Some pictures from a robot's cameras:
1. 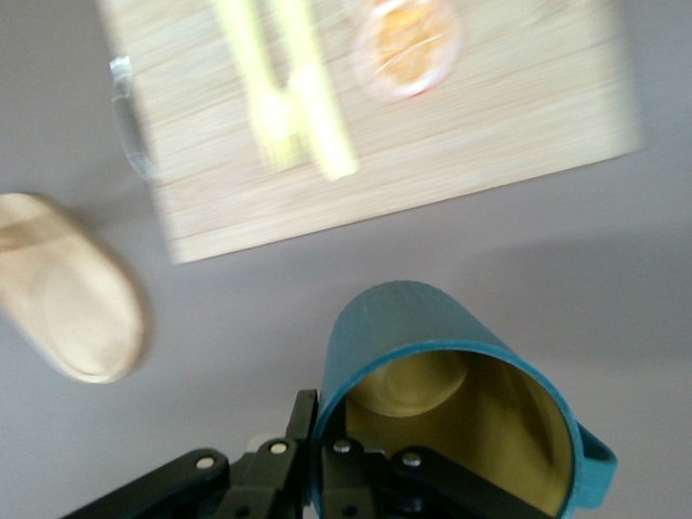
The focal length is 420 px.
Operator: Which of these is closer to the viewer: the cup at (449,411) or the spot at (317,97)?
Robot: The cup at (449,411).
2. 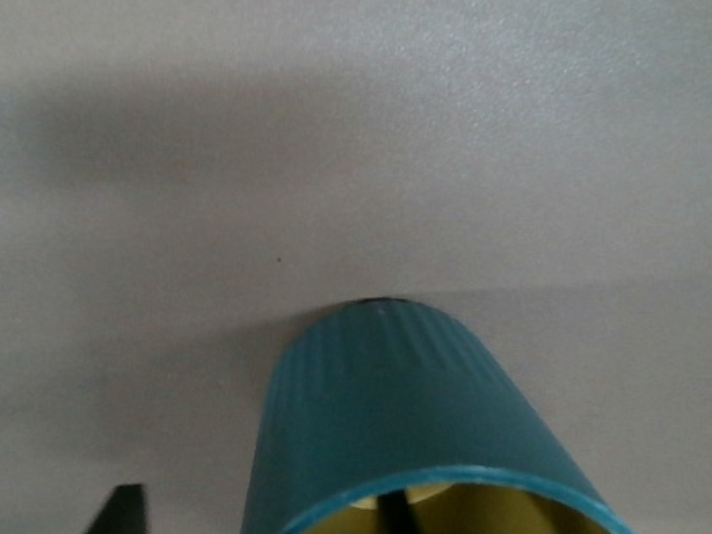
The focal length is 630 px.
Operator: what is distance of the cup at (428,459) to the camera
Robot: About 10.6 cm.
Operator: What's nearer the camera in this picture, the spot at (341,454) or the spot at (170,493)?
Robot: The spot at (341,454).
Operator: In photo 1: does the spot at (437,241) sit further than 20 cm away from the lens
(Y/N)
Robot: Y.
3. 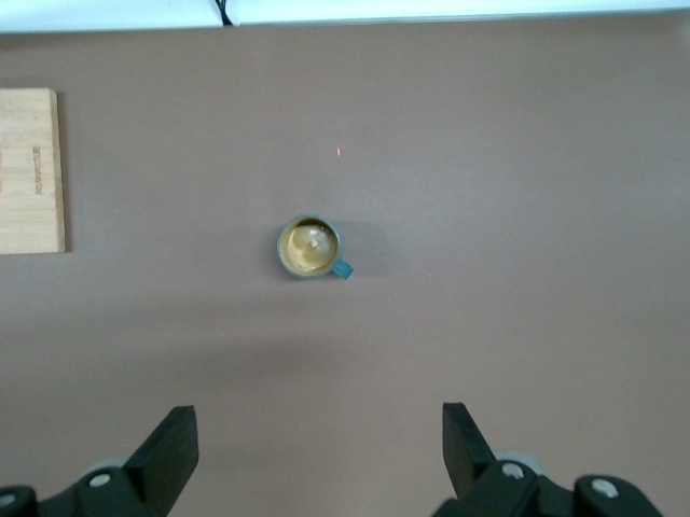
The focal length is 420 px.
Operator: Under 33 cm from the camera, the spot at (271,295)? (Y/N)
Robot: N.
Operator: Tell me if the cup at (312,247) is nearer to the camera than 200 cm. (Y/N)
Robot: Y.
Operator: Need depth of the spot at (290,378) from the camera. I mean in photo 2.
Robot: About 16.3 cm.
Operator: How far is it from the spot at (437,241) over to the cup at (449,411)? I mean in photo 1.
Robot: About 12.3 cm.
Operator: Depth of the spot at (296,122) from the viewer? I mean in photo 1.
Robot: About 29.2 cm.
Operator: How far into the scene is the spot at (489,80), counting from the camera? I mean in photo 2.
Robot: About 17.1 cm.
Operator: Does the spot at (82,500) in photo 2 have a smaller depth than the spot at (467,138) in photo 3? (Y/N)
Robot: Y.
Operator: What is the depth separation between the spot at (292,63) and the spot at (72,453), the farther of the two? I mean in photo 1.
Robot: About 16.0 cm.
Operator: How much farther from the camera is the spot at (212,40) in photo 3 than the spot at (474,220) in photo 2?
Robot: 43.1 cm.
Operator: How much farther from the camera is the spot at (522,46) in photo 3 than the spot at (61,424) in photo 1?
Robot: 18.0 cm.
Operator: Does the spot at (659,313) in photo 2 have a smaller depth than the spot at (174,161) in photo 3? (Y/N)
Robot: Y.
